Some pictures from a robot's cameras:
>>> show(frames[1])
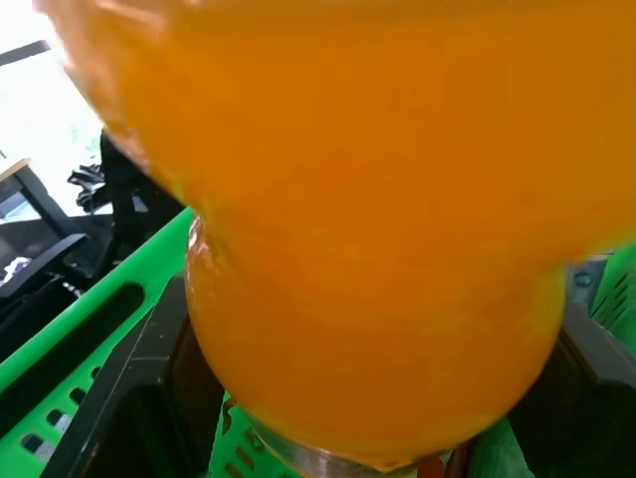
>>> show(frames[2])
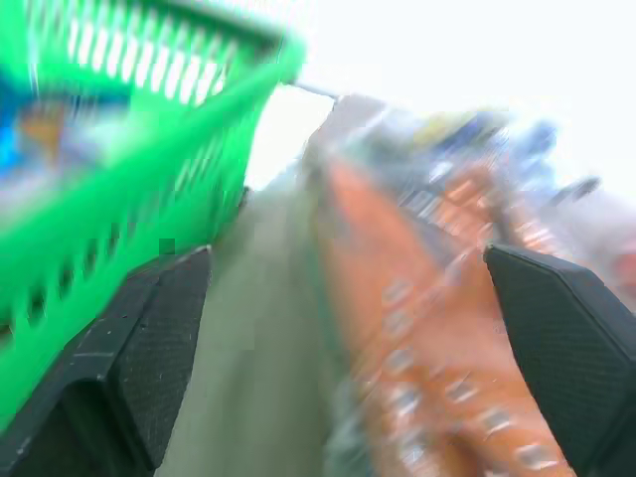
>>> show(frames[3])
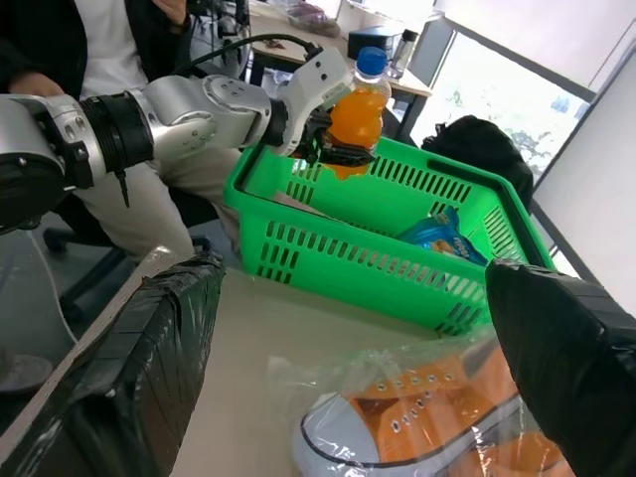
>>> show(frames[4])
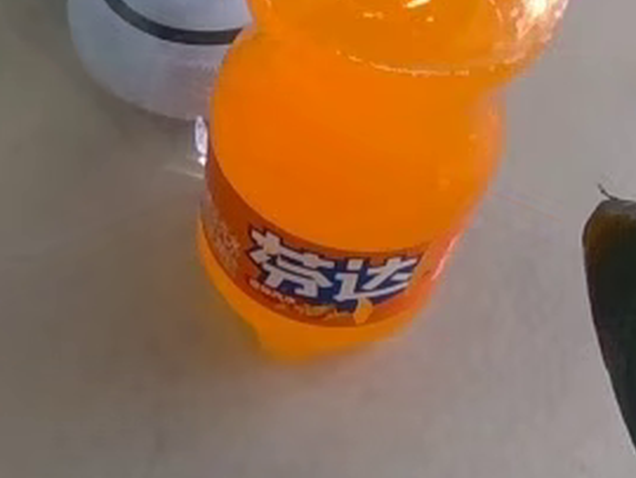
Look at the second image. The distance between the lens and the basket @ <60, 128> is 26.9 cm.
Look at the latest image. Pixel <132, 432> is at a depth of 20.5 cm.
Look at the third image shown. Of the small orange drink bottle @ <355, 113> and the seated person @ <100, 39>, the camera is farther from the seated person.
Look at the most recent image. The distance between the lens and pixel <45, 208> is 22.7 cm.
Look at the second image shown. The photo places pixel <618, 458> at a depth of 6.4 cm.
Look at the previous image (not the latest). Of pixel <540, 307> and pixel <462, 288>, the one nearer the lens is pixel <540, 307>.
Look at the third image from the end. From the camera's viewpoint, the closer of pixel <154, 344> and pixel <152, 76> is pixel <154, 344>.
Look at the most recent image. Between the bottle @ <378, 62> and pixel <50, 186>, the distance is 12.1 cm.
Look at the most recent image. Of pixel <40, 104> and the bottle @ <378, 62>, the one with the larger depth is pixel <40, 104>.
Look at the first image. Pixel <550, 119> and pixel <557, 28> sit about 0.9 cm from each other.
